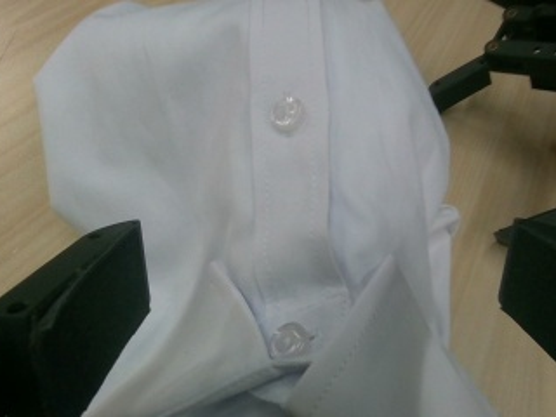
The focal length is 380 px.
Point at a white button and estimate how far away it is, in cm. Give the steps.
Position in the image: (287, 110)
Endpoints: (274, 127), (299, 102)
Apparent size = sqrt((299 - 274)^2 + (127 - 102)^2) = 35 px
Actual size ≈ 1.1 cm
Depth = focal length * actual size / apparent size = 380 * 1.1 / 35 = 11.9 cm
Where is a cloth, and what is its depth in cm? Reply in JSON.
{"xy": [242, 125], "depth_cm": 12.2}
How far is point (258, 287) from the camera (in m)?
0.107
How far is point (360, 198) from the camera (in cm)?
11.0
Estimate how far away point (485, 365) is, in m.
0.175
